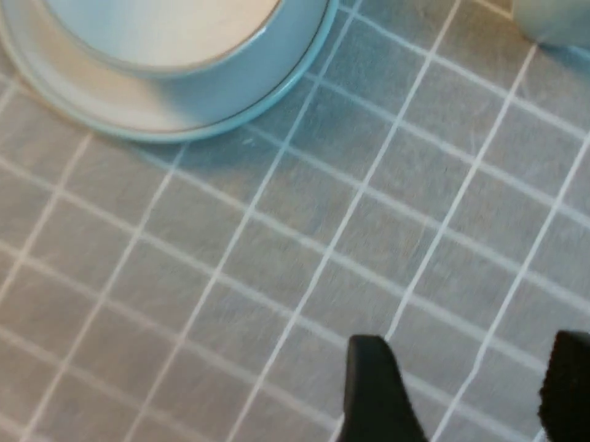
<question>Range to the surface at (27, 35), in inches? Digits only.</question>
<answer>11.2</answer>
<question>What's the distance to the surface at (433, 256) from the camera position, in inches? Digits only.</question>
<answer>12.0</answer>
<question>Can you tell how far the surface at (108, 54) is from the camera, in inches? Digits only.</question>
<answer>10.7</answer>
<question>camera to the surface at (452, 225) distance pls
(in inches) Digits only.</question>
<answer>12.0</answer>
<question>Camera-to-surface at (56, 67) range, in inches? Digits only.</question>
<answer>11.2</answer>
<question>what depth is the surface at (335, 239) at
(in inches) Digits only.</question>
<answer>11.9</answer>
